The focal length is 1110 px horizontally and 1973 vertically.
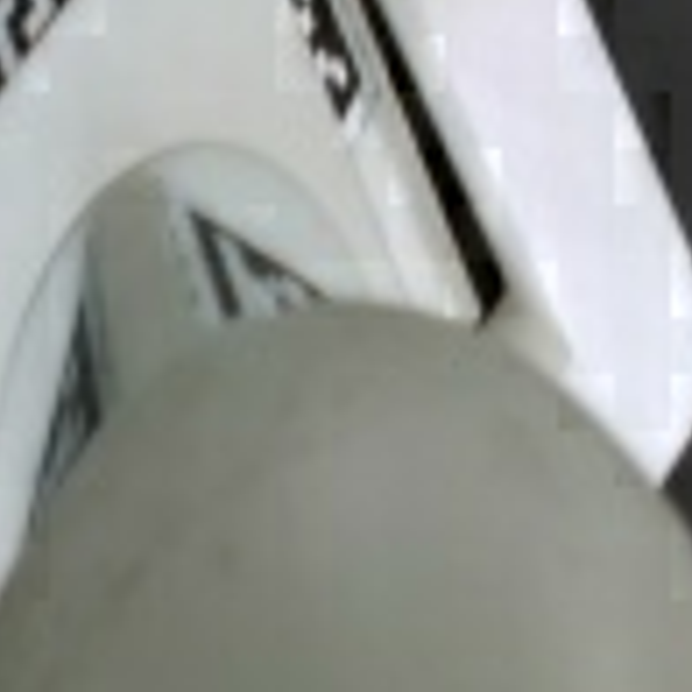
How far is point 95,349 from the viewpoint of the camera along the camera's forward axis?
0.10m

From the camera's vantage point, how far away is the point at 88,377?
0.10 metres

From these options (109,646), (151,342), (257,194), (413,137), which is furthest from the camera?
(413,137)

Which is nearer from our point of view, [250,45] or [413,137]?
[250,45]

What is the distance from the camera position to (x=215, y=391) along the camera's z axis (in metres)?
0.06

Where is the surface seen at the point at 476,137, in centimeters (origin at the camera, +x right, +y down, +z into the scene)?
(2.0, -1.8, 17.3)

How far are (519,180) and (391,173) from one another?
0.071 feet

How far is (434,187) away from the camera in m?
0.19

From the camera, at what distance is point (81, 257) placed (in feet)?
0.35

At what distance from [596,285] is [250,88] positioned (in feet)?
0.23

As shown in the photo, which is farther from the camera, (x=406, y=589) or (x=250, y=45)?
(x=250, y=45)

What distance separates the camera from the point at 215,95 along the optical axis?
13.1cm

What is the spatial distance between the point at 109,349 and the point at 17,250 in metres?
0.04

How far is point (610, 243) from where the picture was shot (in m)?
0.18

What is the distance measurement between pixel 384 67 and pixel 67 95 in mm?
76

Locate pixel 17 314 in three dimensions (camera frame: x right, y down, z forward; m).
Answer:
(-0.039, -0.002, 0.129)

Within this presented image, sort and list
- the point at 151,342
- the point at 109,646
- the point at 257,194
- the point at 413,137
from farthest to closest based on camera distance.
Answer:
the point at 413,137
the point at 257,194
the point at 151,342
the point at 109,646

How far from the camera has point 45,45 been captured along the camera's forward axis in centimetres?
12.6

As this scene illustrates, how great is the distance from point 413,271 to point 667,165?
0.05 m

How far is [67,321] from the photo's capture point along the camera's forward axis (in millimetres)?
105

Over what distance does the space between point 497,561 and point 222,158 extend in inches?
2.63

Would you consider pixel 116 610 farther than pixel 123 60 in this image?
No

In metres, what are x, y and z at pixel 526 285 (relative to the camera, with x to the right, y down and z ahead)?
(0.029, -0.005, 0.183)
